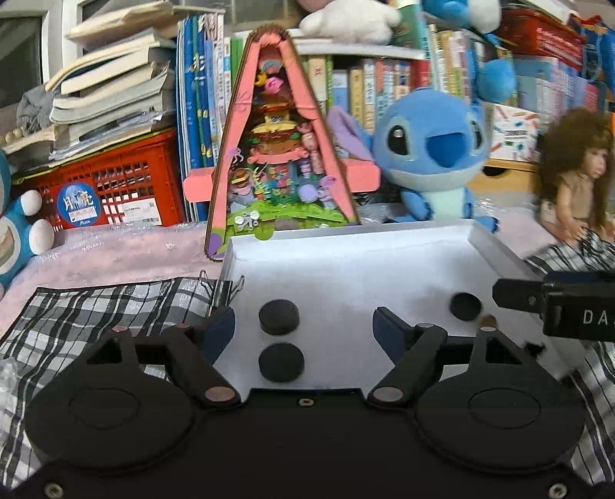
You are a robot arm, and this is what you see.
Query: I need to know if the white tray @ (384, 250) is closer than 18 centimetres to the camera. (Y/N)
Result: N
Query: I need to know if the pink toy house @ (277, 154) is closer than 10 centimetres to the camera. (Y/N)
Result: N
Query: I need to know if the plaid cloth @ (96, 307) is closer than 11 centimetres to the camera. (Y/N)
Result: N
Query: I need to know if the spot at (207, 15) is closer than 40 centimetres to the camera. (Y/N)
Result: Y
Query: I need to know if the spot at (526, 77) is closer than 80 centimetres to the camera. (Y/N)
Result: Y
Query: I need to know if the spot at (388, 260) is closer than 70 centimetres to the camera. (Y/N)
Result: Y
